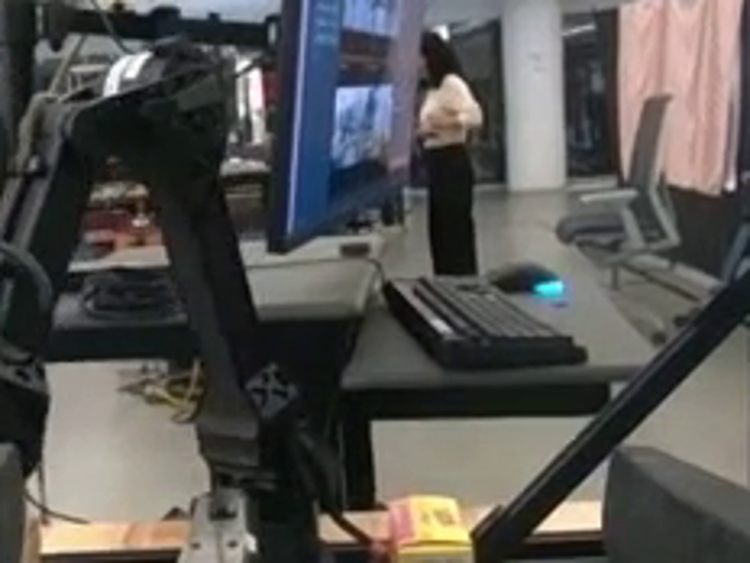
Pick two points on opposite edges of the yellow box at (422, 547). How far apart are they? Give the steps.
Physical span: about 4.5 cm
Edges: (389, 552), (469, 542)
Apparent span = sqrt((469 - 389)^2 + (552 - 542)^2) = 81 px
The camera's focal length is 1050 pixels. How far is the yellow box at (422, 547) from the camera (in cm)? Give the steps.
Distance = focal length * physical span / apparent span = 1050 * 4.5 / 81 = 58.3 cm
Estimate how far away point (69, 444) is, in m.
3.547
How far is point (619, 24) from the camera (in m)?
5.040
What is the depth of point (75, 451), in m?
3.497
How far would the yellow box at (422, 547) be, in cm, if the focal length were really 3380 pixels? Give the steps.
Distance = focal length * physical span / apparent span = 3380 * 4.5 / 81 = 187.8 cm
